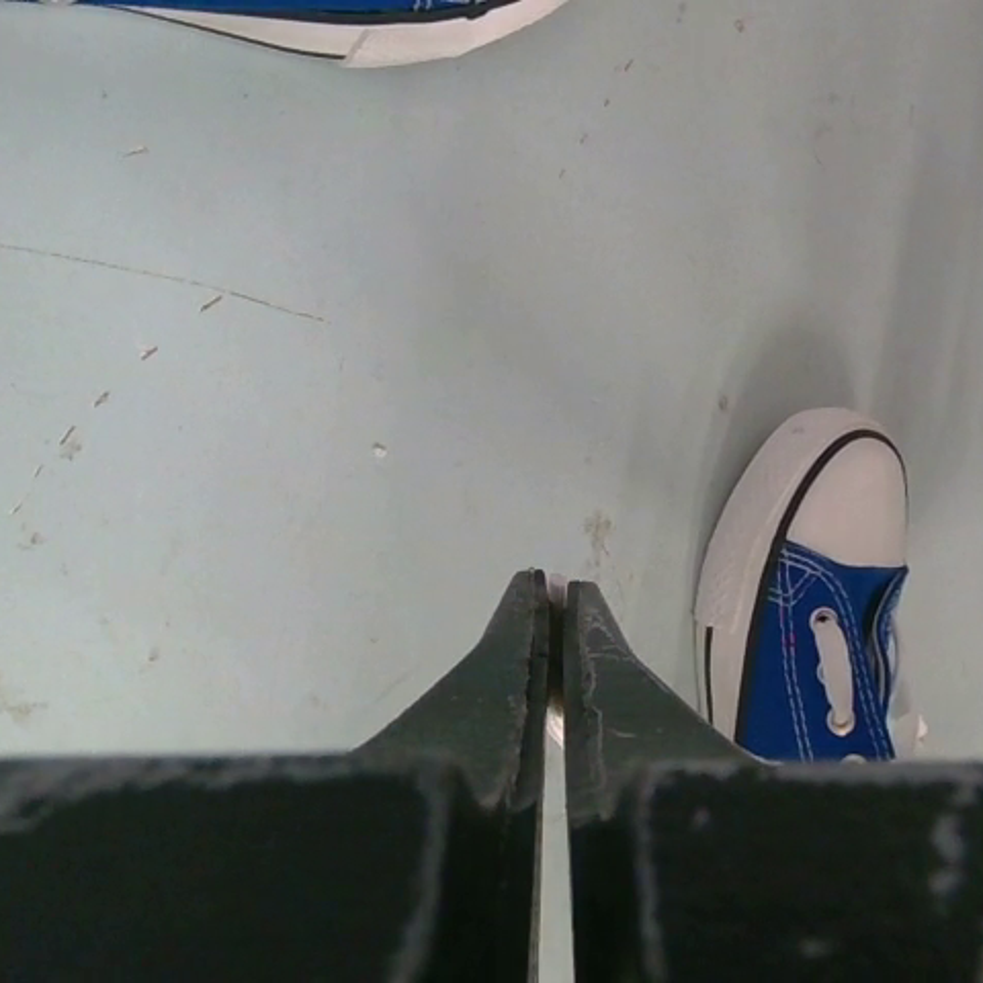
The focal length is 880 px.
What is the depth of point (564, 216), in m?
0.276
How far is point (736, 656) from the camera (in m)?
0.305
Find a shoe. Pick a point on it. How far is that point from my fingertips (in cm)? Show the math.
Where the fingertips would meet: pixel (558, 598), depth ≈ 14.9 cm
Shoe: pixel (805, 553), depth ≈ 29.7 cm
Ahead = object depth - fingertip depth = 29.7 - 14.9 = 14.8 cm
Right of the fingertips ≈ 8.1 cm
Down from the fingertips ≈ 0.3 cm
Total distance = √(ahead² + right² + down²) = √(14.8² + 8.1² + 0.3²) = 16.9 cm
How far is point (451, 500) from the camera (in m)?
0.261
